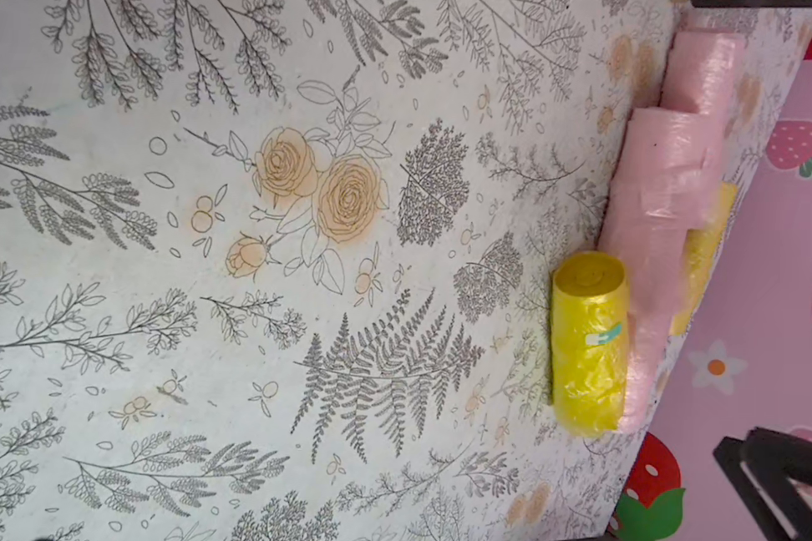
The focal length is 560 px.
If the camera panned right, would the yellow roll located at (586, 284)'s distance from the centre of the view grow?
no
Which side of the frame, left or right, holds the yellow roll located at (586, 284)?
right
